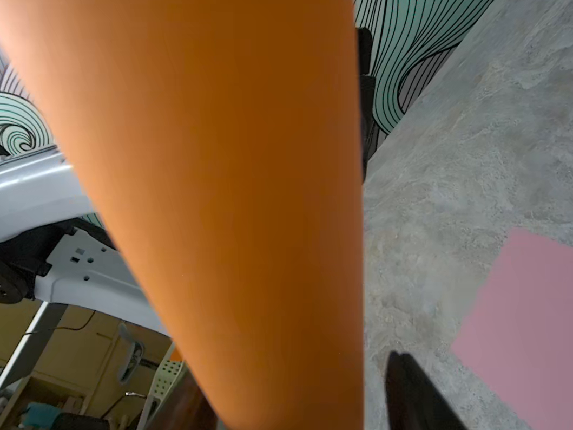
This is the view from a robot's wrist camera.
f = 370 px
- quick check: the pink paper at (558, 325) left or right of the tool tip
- right
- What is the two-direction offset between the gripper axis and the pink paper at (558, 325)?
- right 186 mm and down 121 mm
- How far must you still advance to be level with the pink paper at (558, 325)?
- about 125 mm
